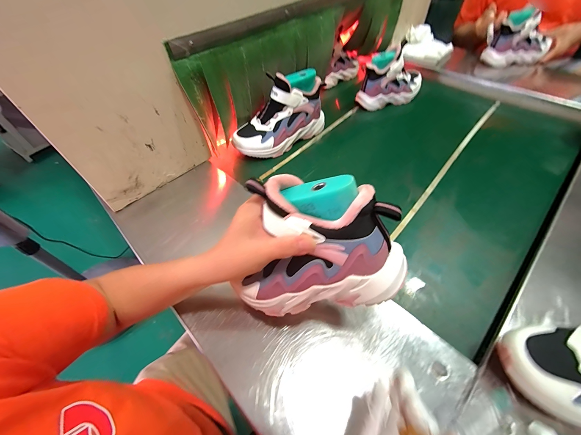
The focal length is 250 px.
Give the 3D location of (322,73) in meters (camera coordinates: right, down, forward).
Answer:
(0.095, -0.420, 0.733)

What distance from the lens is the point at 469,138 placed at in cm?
65.7

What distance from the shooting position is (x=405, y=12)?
874 millimetres

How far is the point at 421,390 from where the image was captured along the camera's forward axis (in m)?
0.298

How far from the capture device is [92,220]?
153.9 centimetres

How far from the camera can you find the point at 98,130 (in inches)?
16.41

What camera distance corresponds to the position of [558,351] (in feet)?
0.882

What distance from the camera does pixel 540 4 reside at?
855 mm

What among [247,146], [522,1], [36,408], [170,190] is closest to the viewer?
[36,408]

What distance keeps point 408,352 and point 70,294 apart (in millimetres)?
406

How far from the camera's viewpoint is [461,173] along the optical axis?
58.0 cm

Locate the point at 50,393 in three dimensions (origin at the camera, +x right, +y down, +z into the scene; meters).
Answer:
(-0.180, 0.132, 0.188)

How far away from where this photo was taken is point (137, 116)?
44.5cm

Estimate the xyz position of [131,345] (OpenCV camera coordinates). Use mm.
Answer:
(-692, 559, 1095)

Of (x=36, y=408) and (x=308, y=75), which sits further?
(x=308, y=75)

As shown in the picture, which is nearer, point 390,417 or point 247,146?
point 390,417

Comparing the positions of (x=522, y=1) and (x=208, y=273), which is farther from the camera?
(x=522, y=1)

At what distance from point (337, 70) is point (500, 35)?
1.637 ft

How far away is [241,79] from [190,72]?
121 mm

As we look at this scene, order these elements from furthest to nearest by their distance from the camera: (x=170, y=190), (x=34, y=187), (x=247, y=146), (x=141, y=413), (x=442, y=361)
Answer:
(x=34, y=187) > (x=247, y=146) > (x=170, y=190) > (x=442, y=361) > (x=141, y=413)

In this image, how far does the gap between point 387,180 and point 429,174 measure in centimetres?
9.9

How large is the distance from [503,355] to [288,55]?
678 mm

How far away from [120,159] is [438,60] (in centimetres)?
98.5
